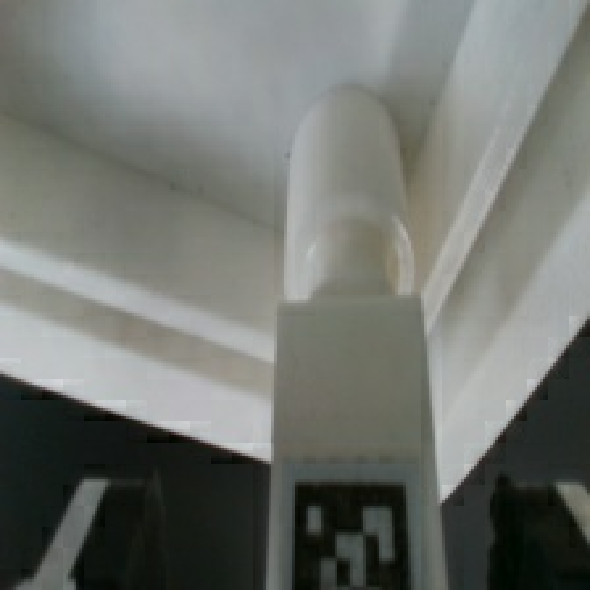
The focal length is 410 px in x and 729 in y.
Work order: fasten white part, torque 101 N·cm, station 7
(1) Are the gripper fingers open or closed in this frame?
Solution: They're open, with one on each side of the view.
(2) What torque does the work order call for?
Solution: 101 N·cm
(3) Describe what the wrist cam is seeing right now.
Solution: A white corner structure with raised ridges fills the upper part of the view, and a white post with a rounded upper section and a square lower section sits in front of it. The square section carries a black and white fiducial-style marker. The background below is dark, with blurry gripper fingers at the bottom left and right.
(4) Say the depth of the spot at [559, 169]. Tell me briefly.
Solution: The spot at [559, 169] is at a depth of 93 mm.
